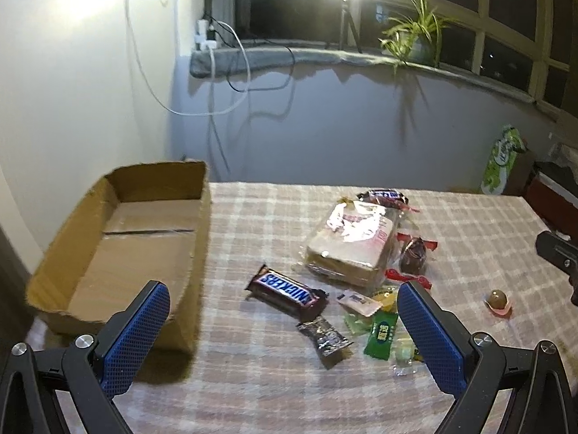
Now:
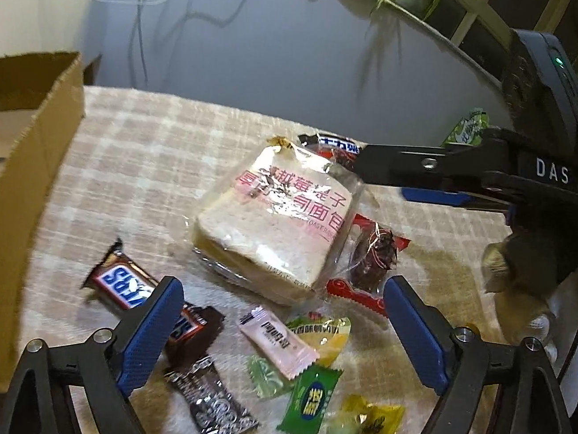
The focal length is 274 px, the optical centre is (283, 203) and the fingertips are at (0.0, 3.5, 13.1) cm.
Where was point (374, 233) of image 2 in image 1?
[409, 241]
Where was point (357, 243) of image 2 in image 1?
[400, 248]
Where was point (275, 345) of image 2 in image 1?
[358, 303]
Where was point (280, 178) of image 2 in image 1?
[349, 220]
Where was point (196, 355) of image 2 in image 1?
[315, 315]
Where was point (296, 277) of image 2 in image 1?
[365, 264]
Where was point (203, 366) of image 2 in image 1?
[319, 319]
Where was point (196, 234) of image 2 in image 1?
[307, 254]
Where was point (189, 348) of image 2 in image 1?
[311, 311]
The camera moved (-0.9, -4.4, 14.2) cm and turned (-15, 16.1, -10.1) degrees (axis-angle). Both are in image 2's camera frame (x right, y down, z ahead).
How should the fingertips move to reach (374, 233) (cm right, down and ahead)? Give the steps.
Same point in image 1: (409, 241)
Lens distortion: too large to triangulate
Depth by eye ≈ 19.4 cm
Right of the camera ≈ 6.7 cm
Down from the camera ≈ 2.2 cm
From the fingertips = (right, down, depth) − fingertips = (6.7, 2.2, 19.4) − (0.0, 3.5, 13.1) = (6.7, -1.3, 6.3) cm
Would the fingertips close on that exact spot? no
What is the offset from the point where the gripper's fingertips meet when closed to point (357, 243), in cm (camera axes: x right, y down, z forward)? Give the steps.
Same point in image 1: (400, 248)
Lens distortion: too large to triangulate
Depth by eye ≈ 19.6 cm
Right of the camera = (x − centre x) × depth / focal length = (357 − 283) × 19.6 / 274 = 5.3 cm
Down from the camera = (y − centre y) × depth / focal length = (243 − 203) × 19.6 / 274 = 2.9 cm
From the fingertips = (right, down, depth) − fingertips = (5.3, 2.9, 19.6) − (0.0, 3.5, 13.1) = (5.3, -0.6, 6.5) cm
Would the fingertips close on that exact spot? no
